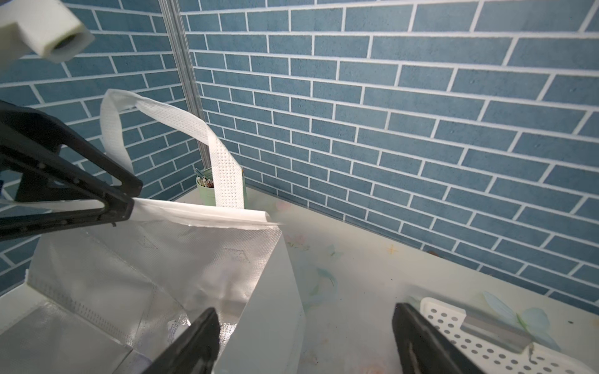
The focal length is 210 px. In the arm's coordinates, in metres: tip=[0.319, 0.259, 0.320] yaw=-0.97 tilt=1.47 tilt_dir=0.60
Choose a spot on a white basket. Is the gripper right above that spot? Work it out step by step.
White basket: pixel (494, 359)
Going straight down, the gripper lands: below the picture
Error right in the picture ≈ 0.300 m
Error up in the picture ≈ 0.098 m
Picture right, in the arm's axes = (cos(yaw), sin(yaw)) = (cos(-0.97), sin(-0.97)) = (0.565, -0.825)
Picture up, in the arm's axes = (-sin(yaw), cos(yaw)) = (0.825, 0.565)
Move = error right · picture right + error up · picture up = 0.300 · (0.565, -0.825) + 0.098 · (0.825, 0.565) = (0.250, -0.192) m
Target = tip + move = (0.319, 0.259) + (0.250, -0.192) = (0.569, 0.067) m
Distance to move = √(0.250² + (-0.192)²) = 0.315 m
Lined up (within 0.02 m)? 0.315 ≥ 0.02, so no
